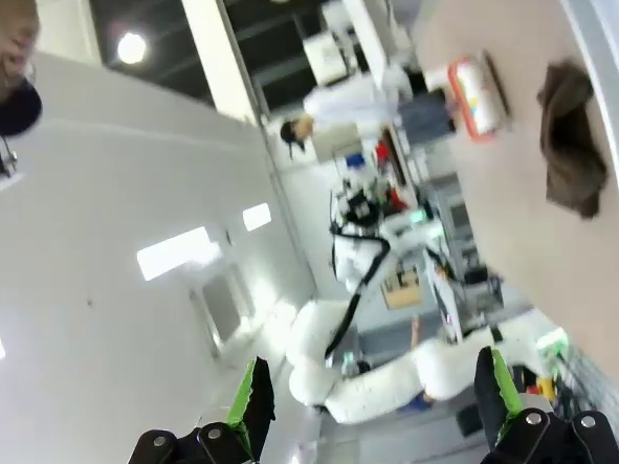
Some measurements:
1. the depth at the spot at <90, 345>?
Roughly 1687 millimeters.
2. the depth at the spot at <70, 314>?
Roughly 1631 millimeters.
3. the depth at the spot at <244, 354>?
Roughly 3265 millimeters.
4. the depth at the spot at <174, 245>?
Roughly 2779 millimeters.
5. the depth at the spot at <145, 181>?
Roughly 2655 millimeters.
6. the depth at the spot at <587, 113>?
Roughly 305 millimeters.
